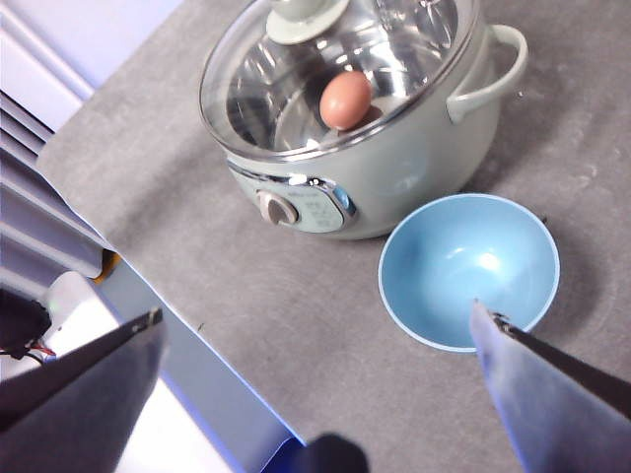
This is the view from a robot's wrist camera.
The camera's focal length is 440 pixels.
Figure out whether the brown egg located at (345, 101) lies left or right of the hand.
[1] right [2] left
[1] right

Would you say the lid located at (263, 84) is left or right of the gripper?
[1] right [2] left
[2] left

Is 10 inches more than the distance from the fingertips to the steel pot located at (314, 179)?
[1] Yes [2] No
[1] Yes

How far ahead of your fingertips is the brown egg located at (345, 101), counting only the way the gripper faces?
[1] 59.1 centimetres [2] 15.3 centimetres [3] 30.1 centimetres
[3] 30.1 centimetres

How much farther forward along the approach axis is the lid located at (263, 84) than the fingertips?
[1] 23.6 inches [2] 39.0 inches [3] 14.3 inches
[3] 14.3 inches

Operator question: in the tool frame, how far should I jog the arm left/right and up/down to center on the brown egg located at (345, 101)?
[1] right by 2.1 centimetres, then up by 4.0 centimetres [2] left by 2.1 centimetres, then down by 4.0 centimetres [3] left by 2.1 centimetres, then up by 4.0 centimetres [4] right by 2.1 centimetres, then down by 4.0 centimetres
[1] right by 2.1 centimetres, then up by 4.0 centimetres

